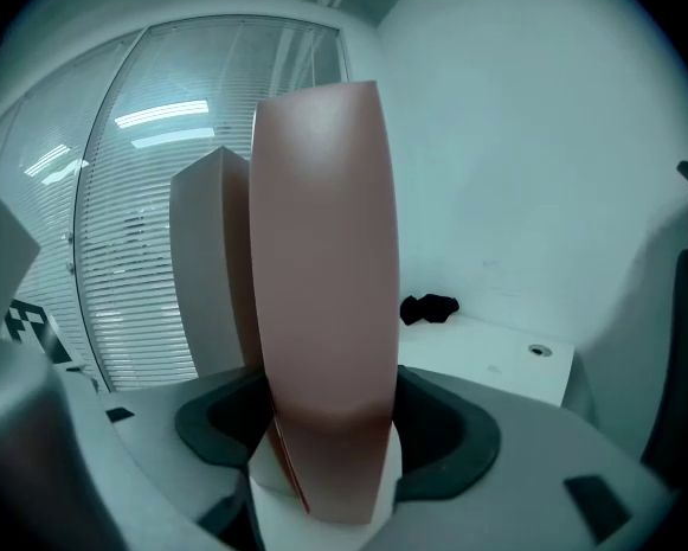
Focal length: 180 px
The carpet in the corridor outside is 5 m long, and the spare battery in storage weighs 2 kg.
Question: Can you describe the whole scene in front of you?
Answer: A pinkish, box-like object stands upright between the dark-tipped jaws of my gripper, with a greyish box-like object just behind it to the left. Further back there is a large glazed panel with blinds on the left, and on the right a white surface by a pale wall with a black item on it.

Question: Can you tell how far the salmon-pink flat cardboard box at pixel (325, 271) is from the camera? I need it in cm. No need to be exact. Write numbers in words.
Answer: Six centimetres

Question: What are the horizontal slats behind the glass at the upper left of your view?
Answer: They are window blinds.

Question: 70 centimetres: is the spot at pixel (415, 348) farther than that from the camera?
Answer: No

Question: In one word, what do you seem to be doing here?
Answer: Grasping

Question: Tell me which of the spot at pixel (431, 321) and the spot at pixel (277, 264) sits nearer to the lens.
Answer: The spot at pixel (277, 264)

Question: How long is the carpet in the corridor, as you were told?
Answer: 5 m

Question: Is the spot at pixel (494, 319) more distant from the camera than 38 centimetres?
Answer: Yes

